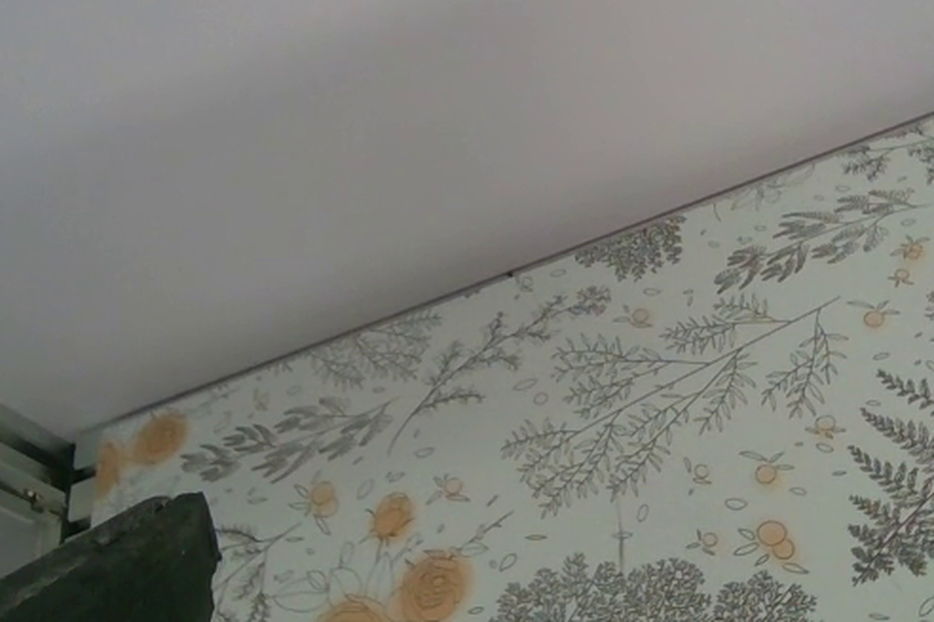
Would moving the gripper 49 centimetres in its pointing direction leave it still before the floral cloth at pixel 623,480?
no

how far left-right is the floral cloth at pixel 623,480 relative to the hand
right 1.5 centimetres

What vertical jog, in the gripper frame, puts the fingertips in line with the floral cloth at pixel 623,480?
down 16.9 centimetres

